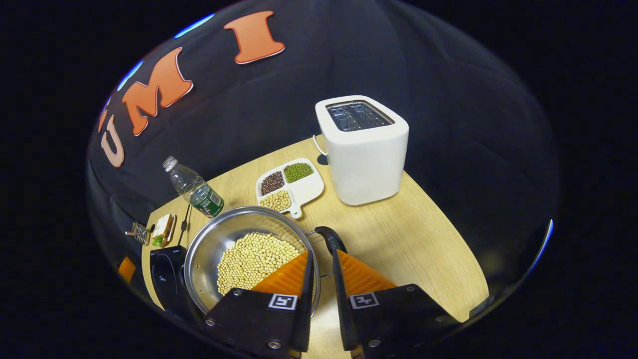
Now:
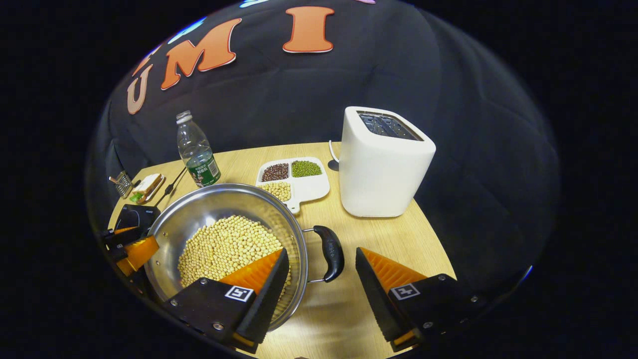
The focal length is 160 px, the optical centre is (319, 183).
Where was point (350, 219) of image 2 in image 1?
[349, 209]
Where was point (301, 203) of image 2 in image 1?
[302, 206]
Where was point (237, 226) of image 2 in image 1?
[254, 242]
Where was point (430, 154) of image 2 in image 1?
[404, 134]
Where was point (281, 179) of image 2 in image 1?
[279, 188]
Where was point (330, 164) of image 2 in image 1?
[319, 160]
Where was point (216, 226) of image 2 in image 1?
[237, 246]
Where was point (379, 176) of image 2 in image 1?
[361, 168]
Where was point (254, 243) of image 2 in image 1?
[272, 253]
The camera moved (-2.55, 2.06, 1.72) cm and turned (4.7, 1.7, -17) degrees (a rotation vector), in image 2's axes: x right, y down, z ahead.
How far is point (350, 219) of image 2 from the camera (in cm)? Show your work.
Match in image 1: (349, 209)
Lens distortion: too large to triangulate
Depth: about 26.3 cm
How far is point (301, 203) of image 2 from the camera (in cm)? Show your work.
Match in image 1: (302, 206)
Lens distortion: small
Without the rotation = (302, 206) rotated by (-4.7, -1.7, 17) degrees = (289, 213)
Parallax in x = 289 - 301 = -12 px
Pixels from centre = 289 - 319 = -30 px
Depth = (focal length * move right - pixels from centre * move ahead) / parallax = (160 * (-2.55) - (-30) * 1.72) / (-12) = (-408 - (-51.6)) / (-12) = -356.4 / (-12) = 29.7 cm
